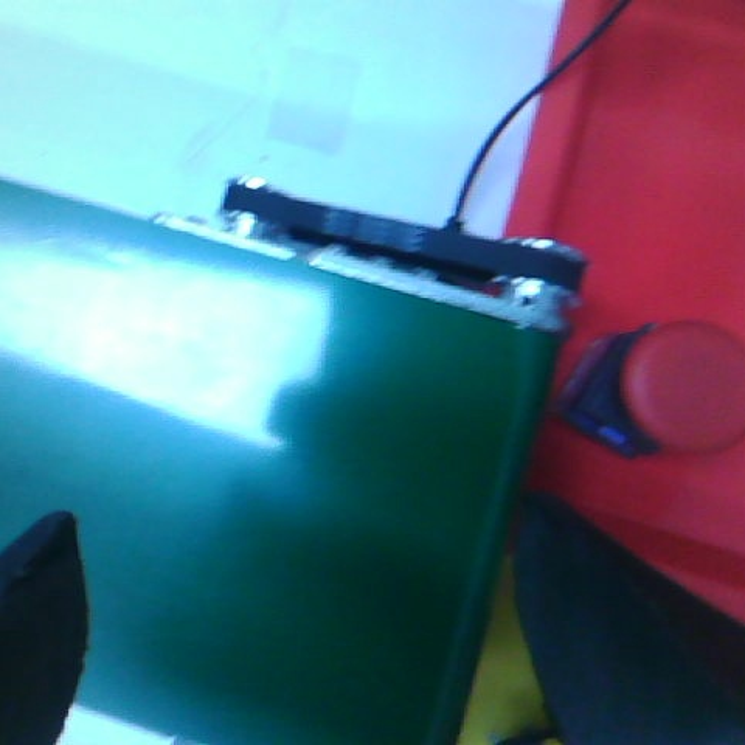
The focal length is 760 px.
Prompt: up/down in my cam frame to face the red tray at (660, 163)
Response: Up.

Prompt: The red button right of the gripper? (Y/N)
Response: Y.

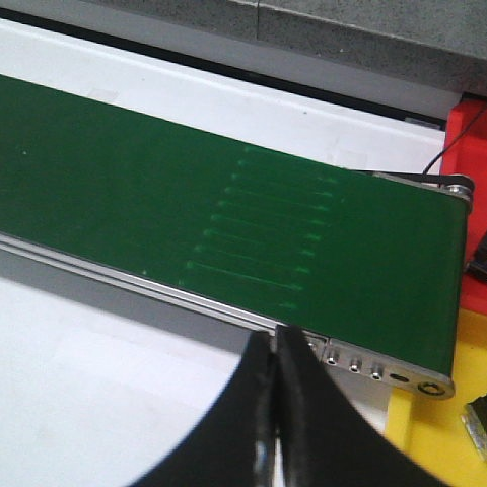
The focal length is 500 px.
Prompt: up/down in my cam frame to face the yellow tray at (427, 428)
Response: Down.

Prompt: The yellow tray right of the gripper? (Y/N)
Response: Y.

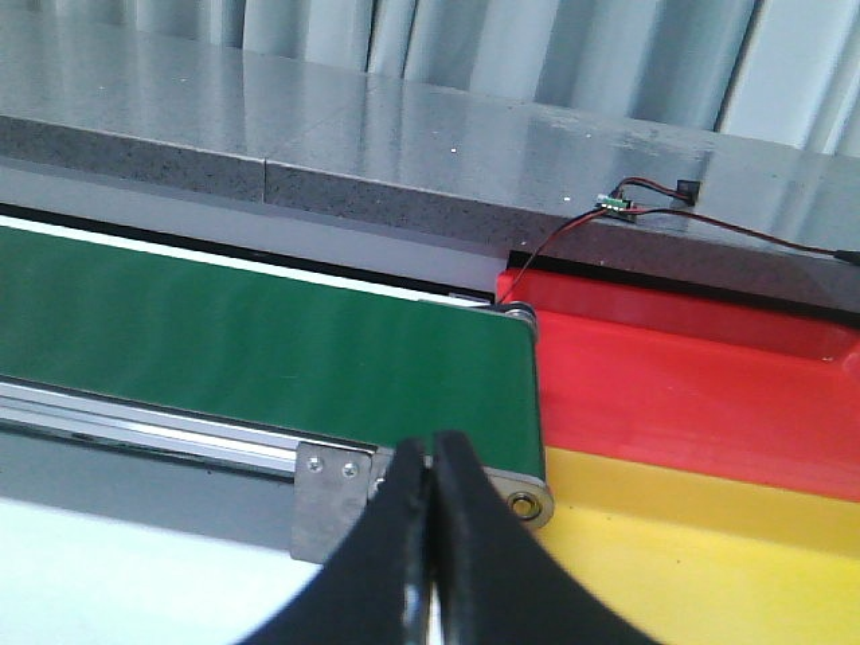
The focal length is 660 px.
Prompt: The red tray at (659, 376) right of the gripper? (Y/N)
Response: Y.

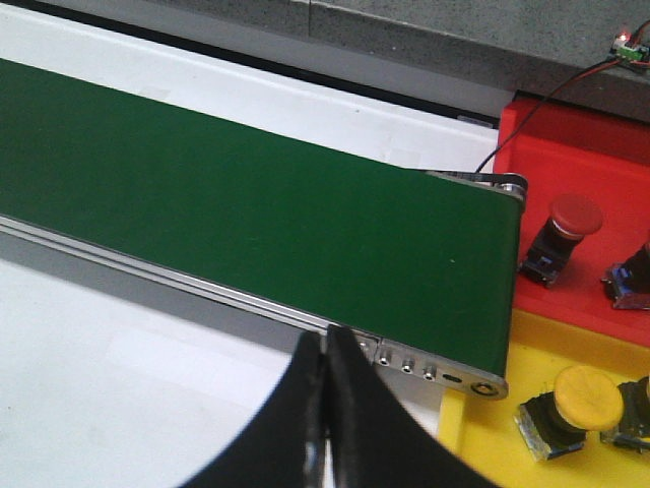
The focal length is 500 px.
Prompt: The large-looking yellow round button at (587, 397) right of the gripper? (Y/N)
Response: Y.

